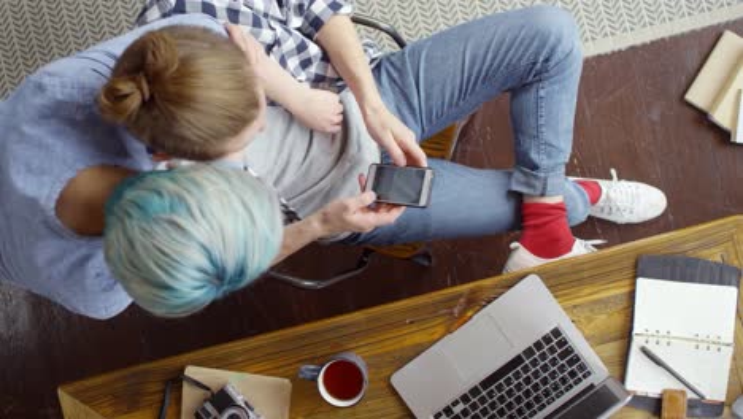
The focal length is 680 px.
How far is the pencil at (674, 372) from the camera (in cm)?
101.1
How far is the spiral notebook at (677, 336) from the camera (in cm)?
101.8
